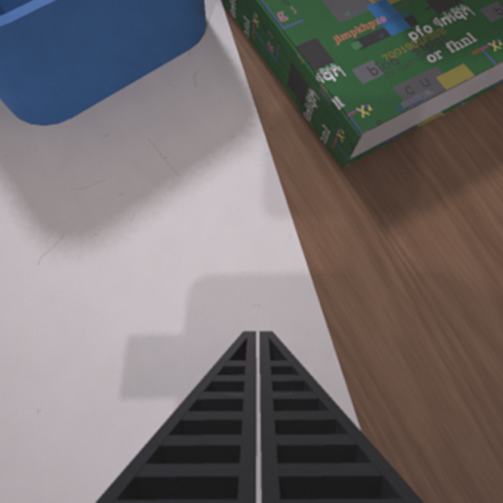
[request] Measured only along the gripper's pointing direction, how far away from the fingertips is pixel x=483, y=31?
[reply] 0.067 metres.
[request] How should I move, left or right, to get my gripper in line with pixel x=483, y=31?
[reply] Right.
[request] What's the fingertip-to-target distance if the target is pixel x=245, y=114?
[reply] 0.113 metres.
[request] Wrist camera view: which way, up or down, to aim the gripper at pixel x=483, y=31?
[reply] Up.
